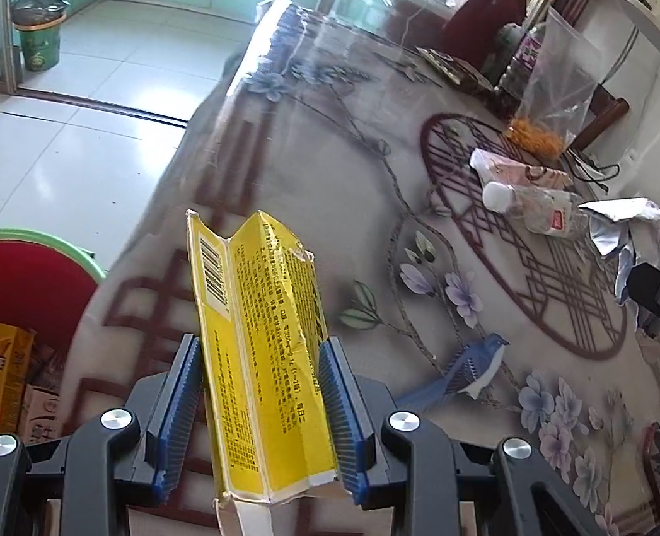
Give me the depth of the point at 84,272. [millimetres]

283 millimetres

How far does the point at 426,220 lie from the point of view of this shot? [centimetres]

37.0 centimetres

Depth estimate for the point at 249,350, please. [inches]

4.8 inches

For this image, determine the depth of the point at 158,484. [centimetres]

6.2 centimetres

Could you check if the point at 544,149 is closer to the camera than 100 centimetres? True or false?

True

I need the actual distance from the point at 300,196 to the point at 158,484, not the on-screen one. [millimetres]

276 millimetres

